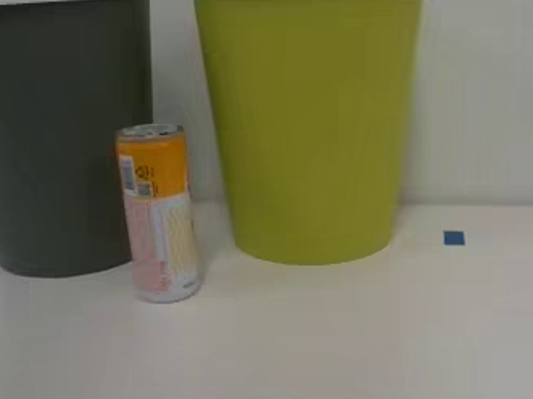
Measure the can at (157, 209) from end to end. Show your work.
Physical size: about 13.9 cm
Edges: (148, 124), (168, 302)
Size in pixels = sqrt((168 - 148)^2 + (302 - 124)^2) = 179 px
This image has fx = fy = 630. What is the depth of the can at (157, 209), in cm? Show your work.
Distance = focal length * physical size / size in pixels = 630 * 13.9 / 179 = 48.9 cm
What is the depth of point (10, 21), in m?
0.46
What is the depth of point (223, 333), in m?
0.46
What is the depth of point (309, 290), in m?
0.51
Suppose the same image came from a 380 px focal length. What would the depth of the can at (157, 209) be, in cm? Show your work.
Distance = focal length * physical size / size in pixels = 380 * 13.9 / 179 = 29.5 cm
